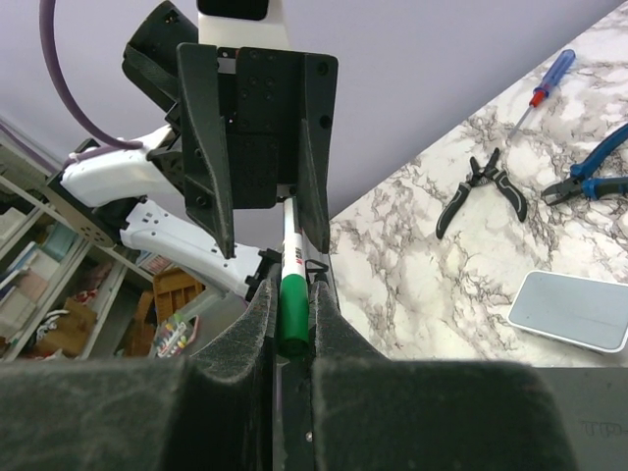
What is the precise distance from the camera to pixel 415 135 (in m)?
0.77

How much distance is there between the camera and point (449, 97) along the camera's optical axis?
2.380ft

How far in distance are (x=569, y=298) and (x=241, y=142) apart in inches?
13.49

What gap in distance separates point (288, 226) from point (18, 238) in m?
2.72

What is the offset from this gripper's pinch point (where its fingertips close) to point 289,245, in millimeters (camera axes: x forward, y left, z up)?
(31, 7, 16)

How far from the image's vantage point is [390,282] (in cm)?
58.3

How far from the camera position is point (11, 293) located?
2001mm

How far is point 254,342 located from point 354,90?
2.269 feet

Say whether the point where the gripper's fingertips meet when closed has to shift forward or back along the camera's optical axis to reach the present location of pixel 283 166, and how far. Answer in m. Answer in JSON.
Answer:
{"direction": "forward", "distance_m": 0.104}

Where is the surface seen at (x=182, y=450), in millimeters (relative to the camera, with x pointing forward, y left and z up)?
(33, 12, -18)

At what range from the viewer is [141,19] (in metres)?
0.59

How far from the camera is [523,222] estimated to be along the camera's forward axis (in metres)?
0.49

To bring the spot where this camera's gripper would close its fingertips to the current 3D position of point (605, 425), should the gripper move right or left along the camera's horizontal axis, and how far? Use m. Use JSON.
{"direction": "right", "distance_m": 0.228}

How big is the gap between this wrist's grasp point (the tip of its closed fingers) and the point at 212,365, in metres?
0.08

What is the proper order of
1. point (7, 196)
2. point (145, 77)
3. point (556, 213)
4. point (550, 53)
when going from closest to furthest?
1. point (145, 77)
2. point (556, 213)
3. point (550, 53)
4. point (7, 196)

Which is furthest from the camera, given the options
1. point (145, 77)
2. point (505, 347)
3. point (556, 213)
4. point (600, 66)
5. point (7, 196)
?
point (7, 196)

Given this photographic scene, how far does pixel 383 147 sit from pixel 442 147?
119 millimetres

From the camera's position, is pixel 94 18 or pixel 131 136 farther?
pixel 131 136

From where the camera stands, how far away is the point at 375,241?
66.8cm

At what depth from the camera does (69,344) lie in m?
2.02

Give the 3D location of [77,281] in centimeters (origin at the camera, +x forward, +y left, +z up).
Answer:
(264.8, 166.9, -29.7)

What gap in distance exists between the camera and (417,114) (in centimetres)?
74.0

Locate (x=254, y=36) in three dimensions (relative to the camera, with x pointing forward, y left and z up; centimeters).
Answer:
(23.3, 3.8, 12.3)

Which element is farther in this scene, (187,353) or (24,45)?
(187,353)

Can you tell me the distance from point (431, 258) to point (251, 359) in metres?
0.51

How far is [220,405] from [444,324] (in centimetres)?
47.0

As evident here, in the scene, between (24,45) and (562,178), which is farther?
(24,45)
